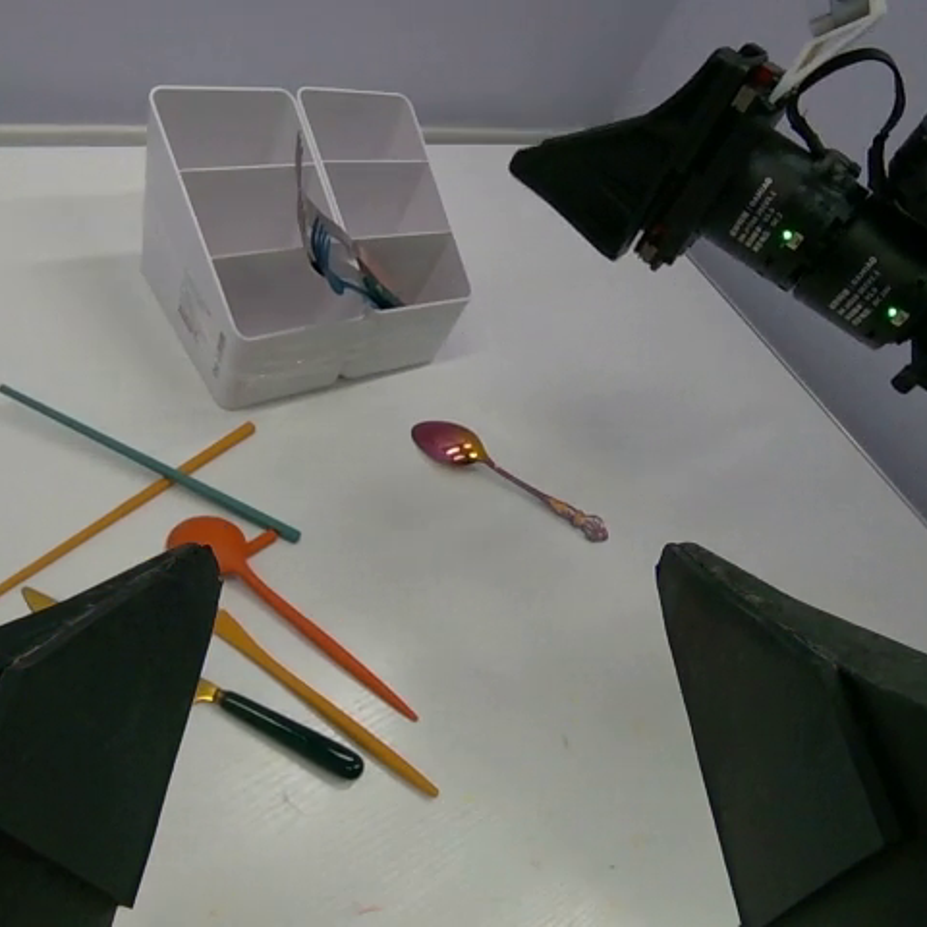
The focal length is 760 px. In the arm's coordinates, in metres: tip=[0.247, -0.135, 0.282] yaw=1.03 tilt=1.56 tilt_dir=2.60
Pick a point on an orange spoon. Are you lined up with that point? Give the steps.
Orange spoon: pixel (234, 561)
Going straight down, the gripper lands at: (229, 852)
Offset right in the image ≈ -0.027 m
Offset up in the image ≈ 0.147 m
Image right, in the arm's axes = (cos(yaw), sin(yaw)) = (cos(1.03), sin(1.03)) = (0.515, 0.857)
Image up, in the arm's axes = (-sin(yaw), cos(yaw)) = (-0.857, 0.515)
Move = offset right × image right + offset up × image up = -0.027 × (0.515, 0.857) + 0.147 × (-0.857, 0.515) = (-0.140, 0.053) m
Goal = tip + move = (0.247, -0.135) + (-0.140, 0.053) = (0.107, -0.082) m
Distance to move = √((-0.140)² + 0.053²) = 0.150 m
Lined up (within 0.02 m)? 0.150 ≥ 0.02, so no
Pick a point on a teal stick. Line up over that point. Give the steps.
Teal stick: pixel (136, 454)
Going straight down, the gripper lands at: (229, 852)
Offset right in the image ≈ -0.094 m
Offset up in the image ≈ 0.200 m
Image right, in the arm's axes = (cos(yaw), sin(yaw)) = (cos(1.03), sin(1.03)) = (0.515, 0.857)
Image up, in the arm's axes = (-sin(yaw), cos(yaw)) = (-0.857, 0.515)
Move = offset right × image right + offset up × image up = -0.094 × (0.515, 0.857) + 0.200 × (-0.857, 0.515) = (-0.220, 0.022) m
Goal = tip + move = (0.247, -0.135) + (-0.220, 0.022) = (0.027, -0.113) m
Distance to move = √((-0.220)² + 0.022²) = 0.221 m
Already lined up (within 0.02 m)? 0.221 ≥ 0.02, so no
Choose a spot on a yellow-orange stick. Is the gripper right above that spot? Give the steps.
Yellow-orange stick: pixel (242, 433)
Going straight down, the gripper lands at: (229, 852)
Offset right in the image ≈ -0.039 m
Offset up in the image ≈ 0.239 m
Image right, in the arm's axes = (cos(yaw), sin(yaw)) = (cos(1.03), sin(1.03)) = (0.515, 0.857)
Image up, in the arm's axes = (-sin(yaw), cos(yaw)) = (-0.857, 0.515)
Move = offset right × image right + offset up × image up = -0.039 × (0.515, 0.857) + 0.239 × (-0.857, 0.515) = (-0.225, 0.090) m
Goal = tip + move = (0.247, -0.135) + (-0.225, 0.090) = (0.022, -0.045) m
Distance to move = √((-0.225)² + 0.090²) = 0.242 m
Lined up (within 0.02 m)? 0.242 ≥ 0.02, so no
